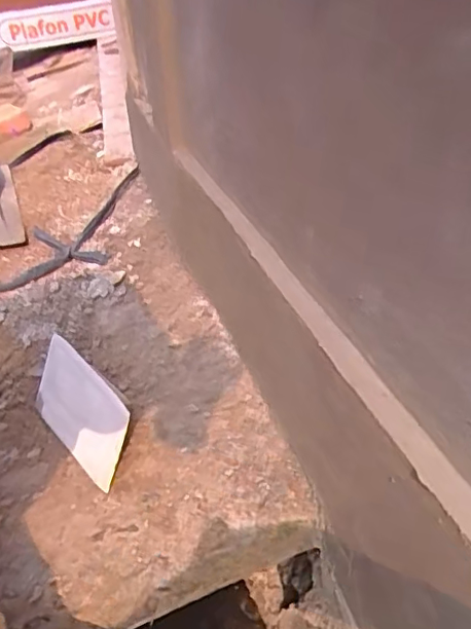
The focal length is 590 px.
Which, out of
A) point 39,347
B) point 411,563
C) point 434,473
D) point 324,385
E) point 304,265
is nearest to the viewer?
point 434,473

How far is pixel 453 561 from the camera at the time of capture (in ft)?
0.90

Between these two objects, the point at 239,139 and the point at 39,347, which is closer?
the point at 239,139

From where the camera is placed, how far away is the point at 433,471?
28.4 centimetres

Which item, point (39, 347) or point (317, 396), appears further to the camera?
point (39, 347)

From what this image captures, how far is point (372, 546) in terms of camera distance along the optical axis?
360mm

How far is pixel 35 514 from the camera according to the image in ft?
1.64

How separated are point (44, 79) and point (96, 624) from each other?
1.59 metres

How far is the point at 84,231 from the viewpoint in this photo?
84.6cm

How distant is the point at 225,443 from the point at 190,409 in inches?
2.41

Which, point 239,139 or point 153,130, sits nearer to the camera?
point 239,139

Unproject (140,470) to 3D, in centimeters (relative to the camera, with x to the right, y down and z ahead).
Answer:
(-8.3, 13.6, 51.0)

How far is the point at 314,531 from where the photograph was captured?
1.481 feet

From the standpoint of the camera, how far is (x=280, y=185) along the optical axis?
454 mm

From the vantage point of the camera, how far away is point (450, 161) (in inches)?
10.05

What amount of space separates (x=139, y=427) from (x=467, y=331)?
1.175 ft

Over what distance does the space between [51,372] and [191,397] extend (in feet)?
0.47

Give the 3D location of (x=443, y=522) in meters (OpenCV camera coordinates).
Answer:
(0.097, 0.097, 0.275)

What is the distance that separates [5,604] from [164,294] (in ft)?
1.24

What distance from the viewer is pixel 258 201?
0.50m

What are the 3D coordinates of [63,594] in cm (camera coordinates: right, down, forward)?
(-13.0, 21.1, 43.6)

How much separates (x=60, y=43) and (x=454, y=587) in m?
1.84

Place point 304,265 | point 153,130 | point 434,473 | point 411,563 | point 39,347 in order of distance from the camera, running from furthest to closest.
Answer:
point 153,130
point 39,347
point 304,265
point 411,563
point 434,473
